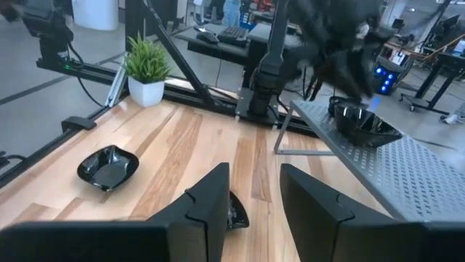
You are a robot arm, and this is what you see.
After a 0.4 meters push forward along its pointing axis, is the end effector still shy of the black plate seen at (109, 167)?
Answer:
no
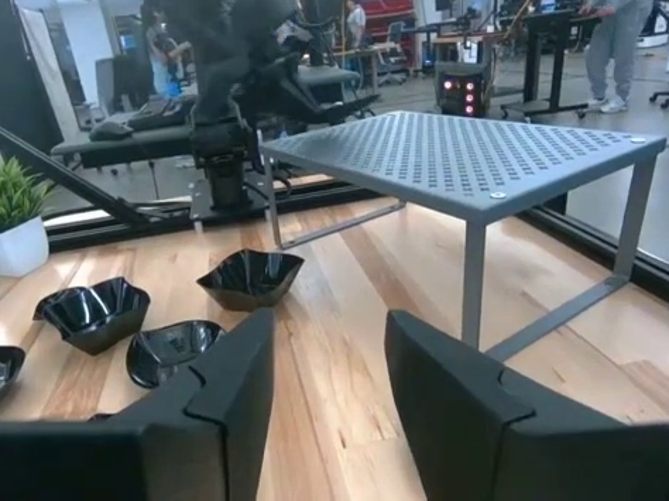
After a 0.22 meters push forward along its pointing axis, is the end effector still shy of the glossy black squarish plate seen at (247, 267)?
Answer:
yes
